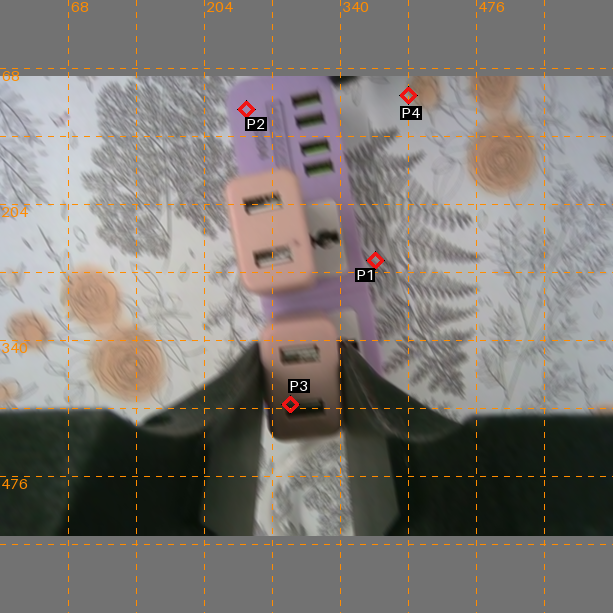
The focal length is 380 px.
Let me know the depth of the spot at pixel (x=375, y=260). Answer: 8.3 inches
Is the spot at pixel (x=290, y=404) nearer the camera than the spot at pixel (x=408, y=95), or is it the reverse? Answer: The spot at pixel (x=290, y=404)
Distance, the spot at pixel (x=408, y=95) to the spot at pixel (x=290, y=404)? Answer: 7.0 inches
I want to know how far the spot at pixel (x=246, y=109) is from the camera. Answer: 6.2 inches
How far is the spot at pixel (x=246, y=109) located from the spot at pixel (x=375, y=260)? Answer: 4.0 inches
